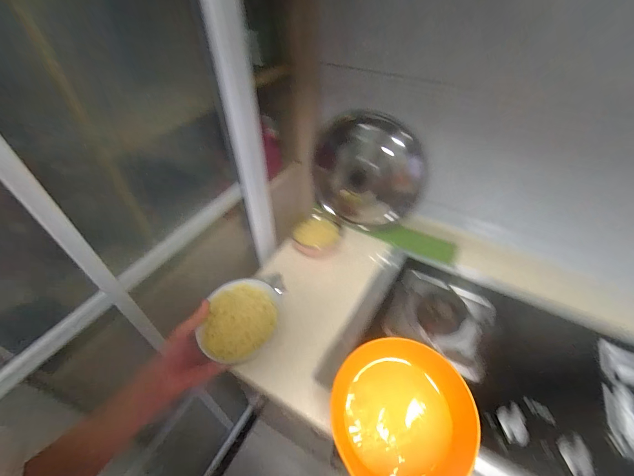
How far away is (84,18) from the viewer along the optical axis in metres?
0.464

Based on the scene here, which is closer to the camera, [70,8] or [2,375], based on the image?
[2,375]

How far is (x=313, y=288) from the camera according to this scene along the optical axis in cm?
79.2

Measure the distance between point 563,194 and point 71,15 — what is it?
1.074 m

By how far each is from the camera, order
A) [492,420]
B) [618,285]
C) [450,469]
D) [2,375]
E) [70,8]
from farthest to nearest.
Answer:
[618,285] → [492,420] → [70,8] → [2,375] → [450,469]

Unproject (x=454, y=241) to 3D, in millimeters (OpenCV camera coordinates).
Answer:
(419, 10, 907)

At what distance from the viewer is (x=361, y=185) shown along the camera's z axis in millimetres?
931

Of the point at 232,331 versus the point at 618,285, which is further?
the point at 618,285

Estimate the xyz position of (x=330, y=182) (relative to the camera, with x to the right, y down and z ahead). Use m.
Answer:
(0.046, -0.184, 0.990)

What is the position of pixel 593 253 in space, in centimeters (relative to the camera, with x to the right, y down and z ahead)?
(70.8, 3.9, 76.4)

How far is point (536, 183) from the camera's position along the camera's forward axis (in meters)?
0.776

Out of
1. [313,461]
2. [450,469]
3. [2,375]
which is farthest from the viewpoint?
[313,461]

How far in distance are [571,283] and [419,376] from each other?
2.248 ft

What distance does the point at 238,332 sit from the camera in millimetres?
412

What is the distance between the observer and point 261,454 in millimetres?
1154

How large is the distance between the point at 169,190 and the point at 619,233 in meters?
1.197

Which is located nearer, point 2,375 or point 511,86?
point 2,375

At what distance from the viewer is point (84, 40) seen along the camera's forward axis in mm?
489

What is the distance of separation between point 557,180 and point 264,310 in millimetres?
796

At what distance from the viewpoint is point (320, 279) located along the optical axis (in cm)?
80.9

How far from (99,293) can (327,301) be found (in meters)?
0.483

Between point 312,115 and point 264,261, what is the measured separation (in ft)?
1.464

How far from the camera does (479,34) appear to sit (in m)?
0.607
